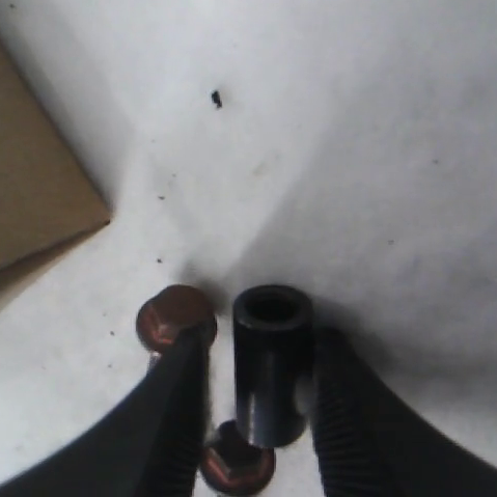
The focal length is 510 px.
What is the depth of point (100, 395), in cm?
17.8
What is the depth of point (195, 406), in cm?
9.9
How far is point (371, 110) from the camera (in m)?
0.095
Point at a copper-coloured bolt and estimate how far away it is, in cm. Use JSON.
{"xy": [181, 307], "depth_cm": 12.6}
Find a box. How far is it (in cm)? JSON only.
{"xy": [11, 195], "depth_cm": 12.0}
